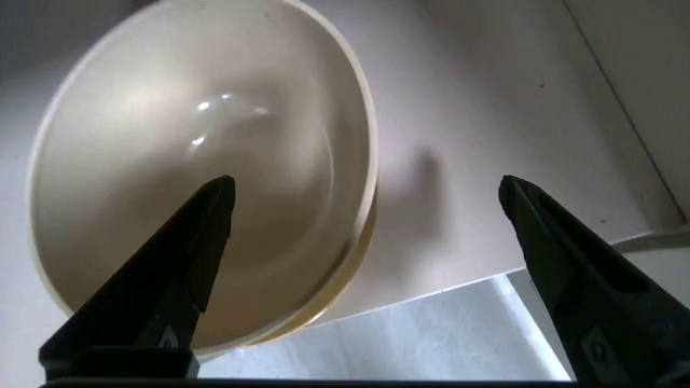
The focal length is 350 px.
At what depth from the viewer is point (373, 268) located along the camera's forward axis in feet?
0.624

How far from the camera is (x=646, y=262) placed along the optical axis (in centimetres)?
16.1

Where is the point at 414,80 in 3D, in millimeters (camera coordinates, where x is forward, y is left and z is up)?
(212, -41, 68)

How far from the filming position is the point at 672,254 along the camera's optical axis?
0.520 ft

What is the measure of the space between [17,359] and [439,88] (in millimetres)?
321

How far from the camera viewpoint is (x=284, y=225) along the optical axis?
0.571 ft

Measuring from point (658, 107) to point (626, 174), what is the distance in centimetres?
3.4

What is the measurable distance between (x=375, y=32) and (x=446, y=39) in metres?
0.045

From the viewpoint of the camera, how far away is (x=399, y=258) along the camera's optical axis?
18.9cm

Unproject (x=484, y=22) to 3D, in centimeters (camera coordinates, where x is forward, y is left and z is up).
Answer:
(21.0, -8.3, 10.3)

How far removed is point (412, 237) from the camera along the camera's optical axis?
0.190 m

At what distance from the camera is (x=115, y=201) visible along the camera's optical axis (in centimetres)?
16.9

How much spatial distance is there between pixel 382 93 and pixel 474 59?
0.186ft

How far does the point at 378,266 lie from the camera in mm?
190
